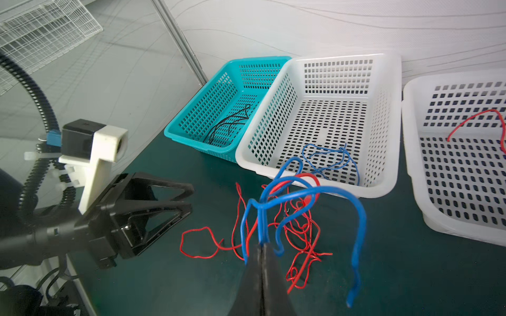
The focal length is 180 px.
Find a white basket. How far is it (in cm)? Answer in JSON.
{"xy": [331, 103], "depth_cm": 49.3}
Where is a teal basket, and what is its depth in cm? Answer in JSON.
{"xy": [232, 93], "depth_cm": 66.4}
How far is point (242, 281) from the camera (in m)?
0.07
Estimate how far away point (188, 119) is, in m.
0.54
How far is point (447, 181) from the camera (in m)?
0.30
